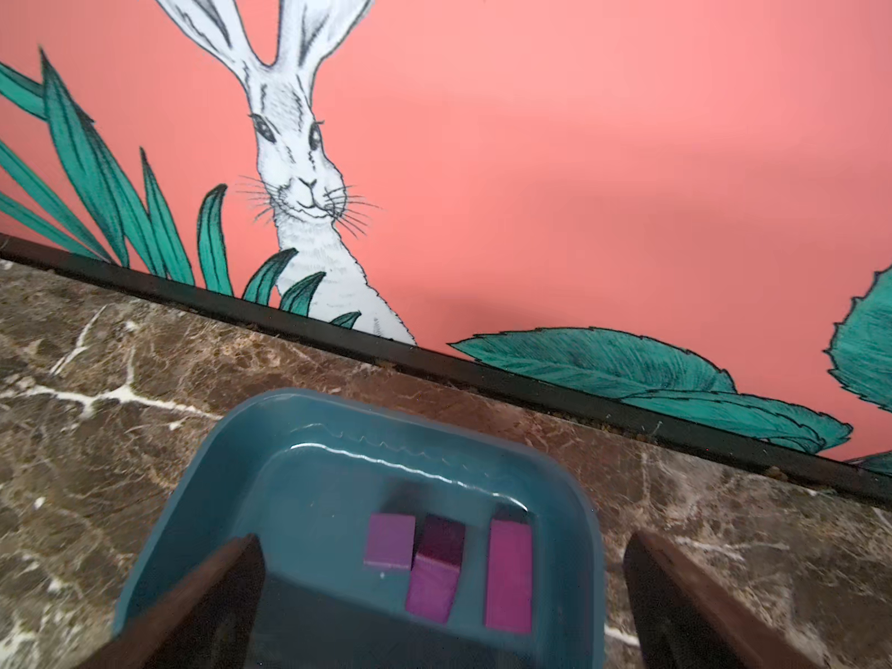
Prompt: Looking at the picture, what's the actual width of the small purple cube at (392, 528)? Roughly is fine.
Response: 3 centimetres.

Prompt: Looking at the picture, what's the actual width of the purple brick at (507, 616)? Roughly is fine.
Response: 3 centimetres.

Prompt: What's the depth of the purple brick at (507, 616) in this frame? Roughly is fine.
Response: 23 centimetres.

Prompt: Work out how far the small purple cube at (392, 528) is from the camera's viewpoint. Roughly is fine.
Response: 24 centimetres.

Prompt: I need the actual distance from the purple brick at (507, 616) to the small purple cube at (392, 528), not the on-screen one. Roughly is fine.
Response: 9 centimetres.

